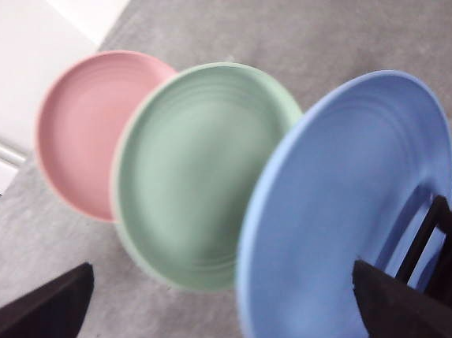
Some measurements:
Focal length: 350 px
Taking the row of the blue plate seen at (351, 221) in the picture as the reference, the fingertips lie below it.
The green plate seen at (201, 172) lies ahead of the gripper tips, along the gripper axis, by 197 mm.
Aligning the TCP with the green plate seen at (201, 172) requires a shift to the left.
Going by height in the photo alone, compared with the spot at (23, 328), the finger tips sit higher.
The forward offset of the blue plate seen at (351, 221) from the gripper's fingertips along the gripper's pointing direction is 109 mm.
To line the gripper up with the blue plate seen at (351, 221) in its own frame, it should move 85 mm to the right and 35 mm down.
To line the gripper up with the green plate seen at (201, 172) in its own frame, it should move 20 mm to the left and 30 mm down.
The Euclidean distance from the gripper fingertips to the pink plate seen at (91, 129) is 349 mm.
